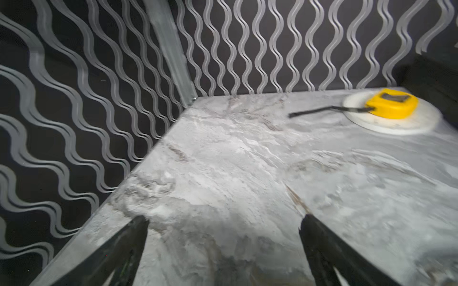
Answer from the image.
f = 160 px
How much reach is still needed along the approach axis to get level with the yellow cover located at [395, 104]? 0.180 m
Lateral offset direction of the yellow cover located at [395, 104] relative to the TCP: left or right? right
